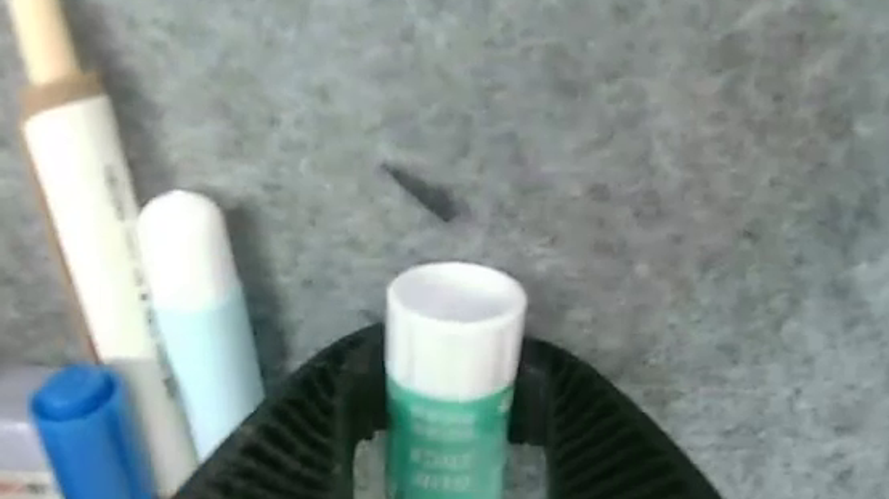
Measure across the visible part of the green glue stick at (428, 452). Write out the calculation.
Real size ≈ 1.8 cm
Endpoints: (386, 450), (505, 457)
Size in the image = sqrt((505 - 386)^2 + (457 - 450)^2) = 119 px
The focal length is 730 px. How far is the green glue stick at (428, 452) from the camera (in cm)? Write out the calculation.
Depth = focal length * real size / size in the image = 730 * 1.8 / 119 = 11.0 cm
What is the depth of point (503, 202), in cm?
10.5
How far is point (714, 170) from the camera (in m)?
0.103
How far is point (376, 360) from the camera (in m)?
0.110
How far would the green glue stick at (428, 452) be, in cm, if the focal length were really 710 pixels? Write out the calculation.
Depth = focal length * real size / size in the image = 710 * 1.8 / 119 = 10.7 cm
